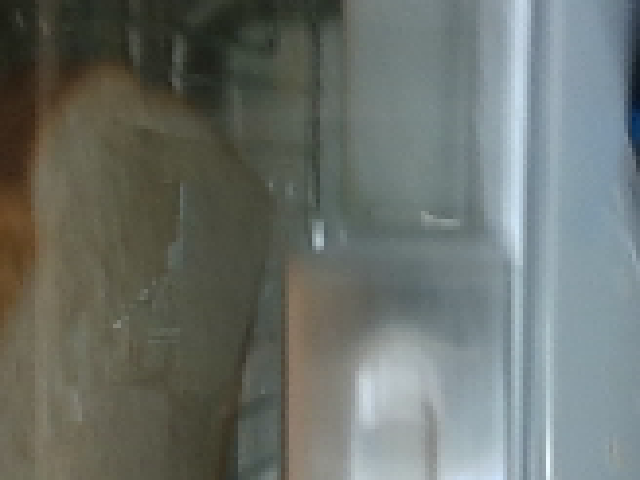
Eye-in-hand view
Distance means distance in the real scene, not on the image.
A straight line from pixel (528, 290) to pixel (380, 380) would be 5.4 centimeters long.
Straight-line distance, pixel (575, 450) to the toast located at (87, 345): 10.0 centimeters.
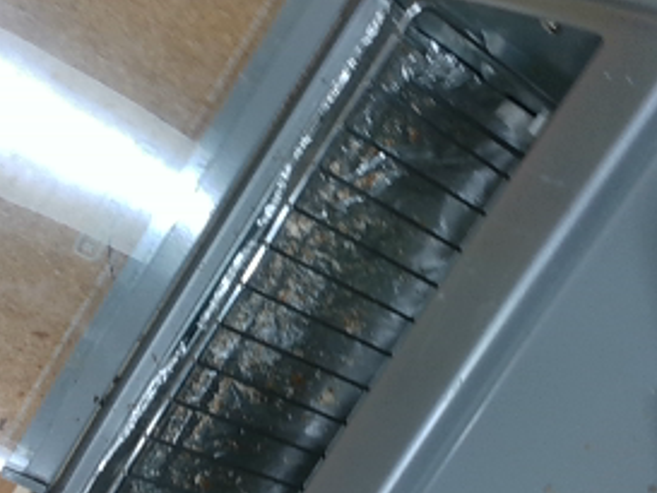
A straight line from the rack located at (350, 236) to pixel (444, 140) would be 6.5 centimeters long.
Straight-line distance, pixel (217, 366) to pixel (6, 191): 13.8 centimeters.
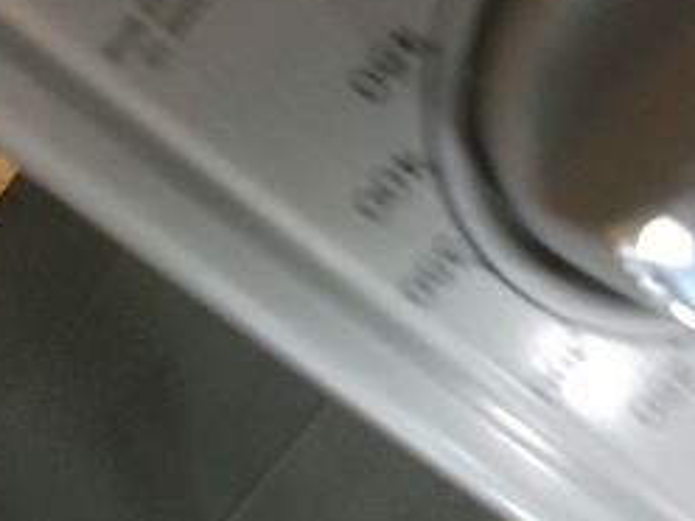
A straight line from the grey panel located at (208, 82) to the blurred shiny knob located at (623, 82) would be 3.1 centimeters long.
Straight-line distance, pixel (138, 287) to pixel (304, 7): 38.1 centimeters.
